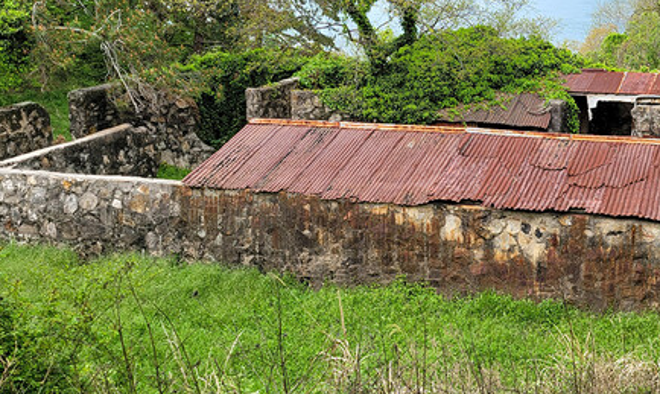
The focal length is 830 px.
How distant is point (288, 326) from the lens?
8826mm

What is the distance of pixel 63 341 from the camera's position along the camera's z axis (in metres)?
6.39

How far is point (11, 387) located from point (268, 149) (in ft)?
21.0

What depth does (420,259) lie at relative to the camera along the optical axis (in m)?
9.98

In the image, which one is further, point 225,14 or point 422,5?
point 225,14

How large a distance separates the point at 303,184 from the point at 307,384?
400cm

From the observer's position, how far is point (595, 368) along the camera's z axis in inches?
241

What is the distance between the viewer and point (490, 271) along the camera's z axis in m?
9.68

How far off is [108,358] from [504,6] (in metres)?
14.2

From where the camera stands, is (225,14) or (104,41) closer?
(104,41)

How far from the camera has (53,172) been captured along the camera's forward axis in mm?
12370

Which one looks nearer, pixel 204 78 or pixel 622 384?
pixel 622 384

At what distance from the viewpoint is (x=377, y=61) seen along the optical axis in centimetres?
1686

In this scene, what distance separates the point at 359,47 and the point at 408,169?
25.8 feet

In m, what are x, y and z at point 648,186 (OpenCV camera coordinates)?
(3.62, -0.12, 9.34)

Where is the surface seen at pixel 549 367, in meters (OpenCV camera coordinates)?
(1.87, 1.45, 7.03)

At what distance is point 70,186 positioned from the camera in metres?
11.7

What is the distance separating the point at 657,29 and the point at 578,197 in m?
28.3

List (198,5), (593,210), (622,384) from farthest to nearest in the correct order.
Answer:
(198,5)
(593,210)
(622,384)

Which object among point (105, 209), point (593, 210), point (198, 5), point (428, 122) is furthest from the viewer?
point (198, 5)

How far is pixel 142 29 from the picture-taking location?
1872cm

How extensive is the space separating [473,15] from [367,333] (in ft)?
38.2

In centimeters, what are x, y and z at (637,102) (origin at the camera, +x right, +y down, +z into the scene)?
(545, -167, 1451)
